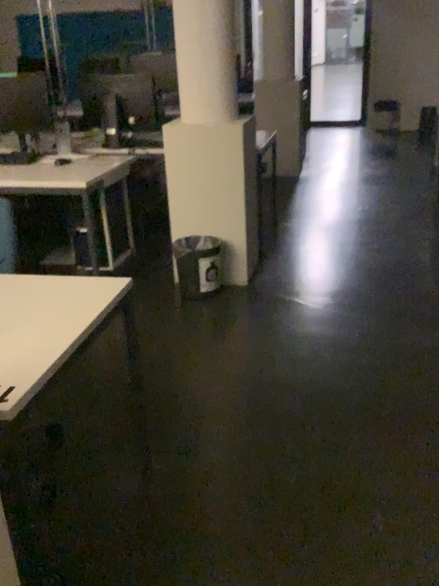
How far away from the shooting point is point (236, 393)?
2818mm

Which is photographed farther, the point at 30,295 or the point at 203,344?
the point at 203,344

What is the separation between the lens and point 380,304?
3.61m

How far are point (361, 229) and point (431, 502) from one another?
3.14 metres

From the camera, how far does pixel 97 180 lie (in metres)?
3.78

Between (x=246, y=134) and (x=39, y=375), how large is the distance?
115 inches

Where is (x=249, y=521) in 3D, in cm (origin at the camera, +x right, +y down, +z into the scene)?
(10, 73, 206)

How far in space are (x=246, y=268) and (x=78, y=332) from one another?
7.67ft

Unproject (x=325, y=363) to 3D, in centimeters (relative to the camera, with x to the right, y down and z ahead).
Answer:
(50, 33, 303)

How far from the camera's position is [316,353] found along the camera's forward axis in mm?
3118

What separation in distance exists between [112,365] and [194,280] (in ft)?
3.23

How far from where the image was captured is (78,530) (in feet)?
6.75

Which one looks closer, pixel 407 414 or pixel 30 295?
pixel 30 295

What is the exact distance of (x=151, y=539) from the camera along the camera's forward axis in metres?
2.00

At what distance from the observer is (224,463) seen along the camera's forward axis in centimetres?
235

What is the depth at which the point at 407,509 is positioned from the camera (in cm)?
207

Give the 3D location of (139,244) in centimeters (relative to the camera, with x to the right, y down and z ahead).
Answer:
(-58, -36, 481)

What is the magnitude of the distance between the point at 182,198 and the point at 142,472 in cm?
201

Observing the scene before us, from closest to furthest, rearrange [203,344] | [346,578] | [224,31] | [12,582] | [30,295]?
[12,582]
[346,578]
[30,295]
[203,344]
[224,31]

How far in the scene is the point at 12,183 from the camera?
3612 mm

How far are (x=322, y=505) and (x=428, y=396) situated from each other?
2.78 ft

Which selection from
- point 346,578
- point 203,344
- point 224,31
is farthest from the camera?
point 224,31
